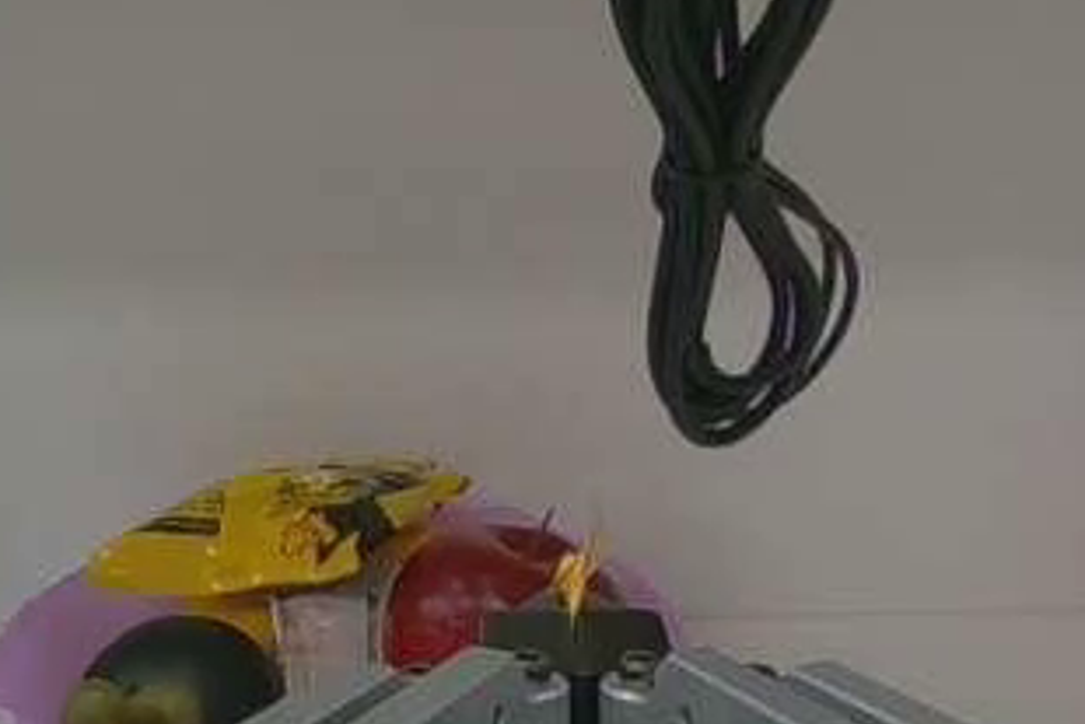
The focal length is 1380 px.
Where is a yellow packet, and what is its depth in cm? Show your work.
Pixel: (292, 526)
Edge pixels: (107, 544), (424, 514)
Span in pixels = sqrt((424 - 107)^2 + (544 - 514)^2) = 318 px
Actual span ≈ 10.2 cm
Distance from the camera = focal length * actual span / span in pixels = 1380 * 10.2 / 318 = 44.3 cm
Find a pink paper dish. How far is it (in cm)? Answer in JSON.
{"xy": [61, 631], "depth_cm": 43.6}
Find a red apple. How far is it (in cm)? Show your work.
Pixel: (470, 571)
Edge pixels: (384, 637), (540, 524)
Span in pixels = sqrt((540 - 384)^2 + (637 - 524)^2) = 193 px
Actual span ≈ 6.1 cm
Distance from the camera = focal length * actual span / span in pixels = 1380 * 6.1 / 193 = 43.6 cm
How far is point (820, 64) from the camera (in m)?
0.503
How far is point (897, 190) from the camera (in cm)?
51.5
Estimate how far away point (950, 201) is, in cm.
51.6
